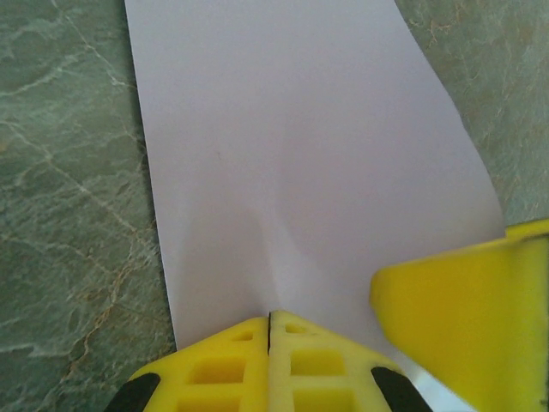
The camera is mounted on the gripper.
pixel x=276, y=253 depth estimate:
9.7 cm
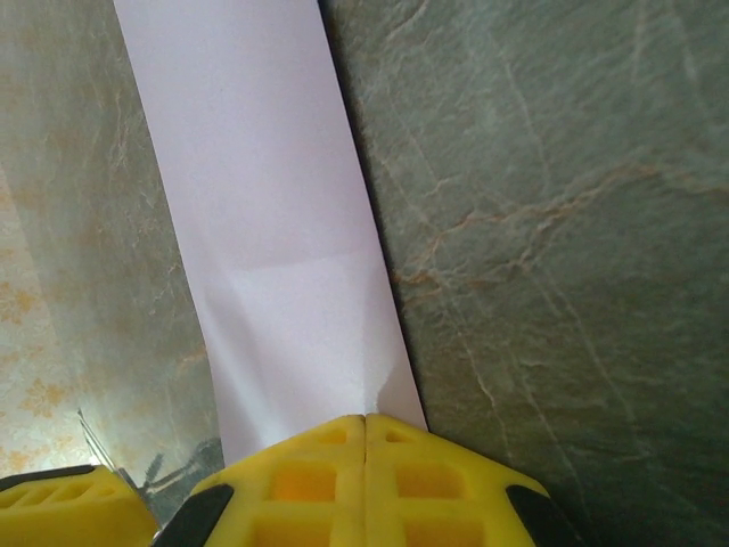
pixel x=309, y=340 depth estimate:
10.2 cm
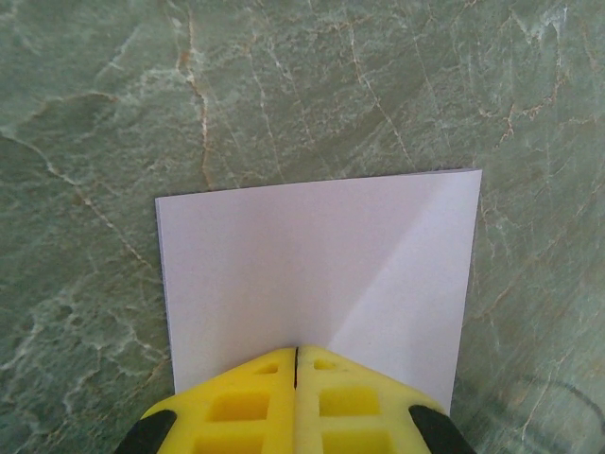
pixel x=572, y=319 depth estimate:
20.0 cm
